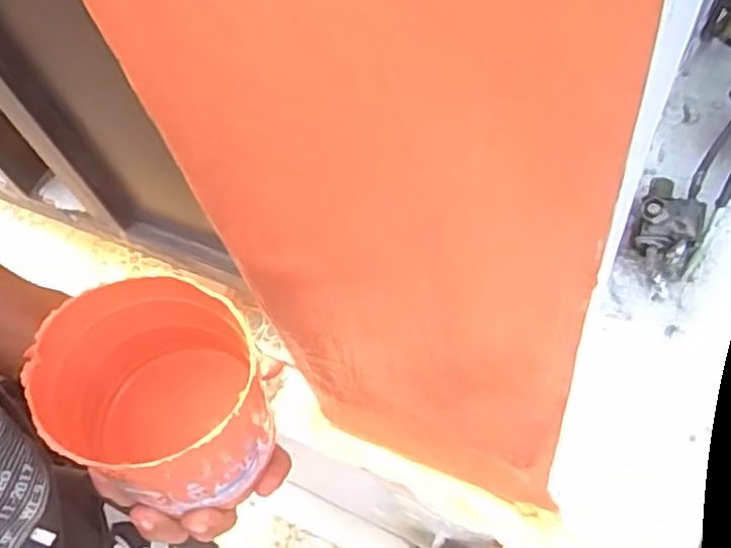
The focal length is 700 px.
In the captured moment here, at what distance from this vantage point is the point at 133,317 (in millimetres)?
327

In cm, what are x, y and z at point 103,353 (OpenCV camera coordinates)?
(-11.9, 3.6, 32.0)

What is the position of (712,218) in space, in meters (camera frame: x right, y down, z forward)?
(0.266, -0.042, 0.539)

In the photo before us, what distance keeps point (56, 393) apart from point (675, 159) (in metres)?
0.53

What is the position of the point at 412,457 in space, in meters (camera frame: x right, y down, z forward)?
(0.036, 0.140, 0.535)

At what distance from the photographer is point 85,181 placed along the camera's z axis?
533 millimetres

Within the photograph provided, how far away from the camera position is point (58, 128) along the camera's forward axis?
484mm

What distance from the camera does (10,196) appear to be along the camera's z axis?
63.0cm

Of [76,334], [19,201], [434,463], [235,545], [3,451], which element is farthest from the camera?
[235,545]

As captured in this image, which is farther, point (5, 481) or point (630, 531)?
point (630, 531)

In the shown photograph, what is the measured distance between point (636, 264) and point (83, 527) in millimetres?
437

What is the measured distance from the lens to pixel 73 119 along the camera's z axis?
469 millimetres

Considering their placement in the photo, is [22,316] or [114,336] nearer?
[114,336]

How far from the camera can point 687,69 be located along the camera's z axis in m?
0.65

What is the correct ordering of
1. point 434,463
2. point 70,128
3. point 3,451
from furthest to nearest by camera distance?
point 434,463 → point 70,128 → point 3,451

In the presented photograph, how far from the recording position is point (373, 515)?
0.71 m

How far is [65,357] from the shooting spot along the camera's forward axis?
11.76 inches

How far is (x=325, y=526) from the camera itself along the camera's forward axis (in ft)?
4.16

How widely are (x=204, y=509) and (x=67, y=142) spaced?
0.941ft

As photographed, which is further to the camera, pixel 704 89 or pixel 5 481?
pixel 704 89

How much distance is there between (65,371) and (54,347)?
0.59 inches

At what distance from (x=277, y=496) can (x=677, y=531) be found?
927mm

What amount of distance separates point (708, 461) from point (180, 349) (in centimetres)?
36.7
